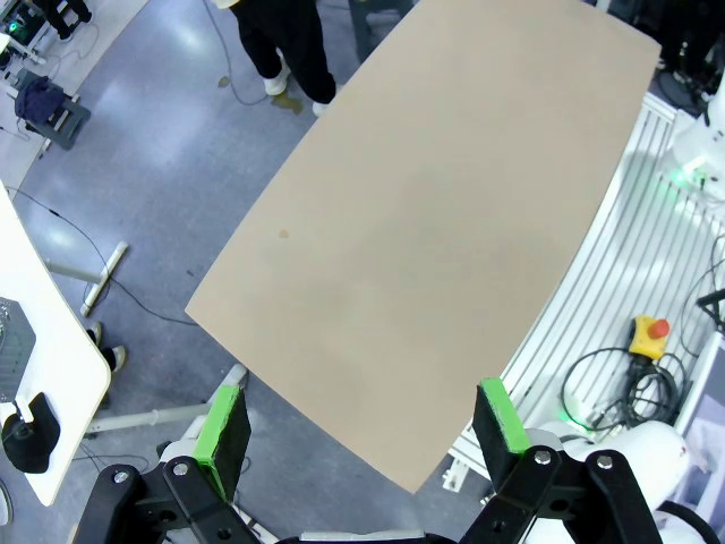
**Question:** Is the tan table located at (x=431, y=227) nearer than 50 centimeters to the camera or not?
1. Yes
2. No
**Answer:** 2.

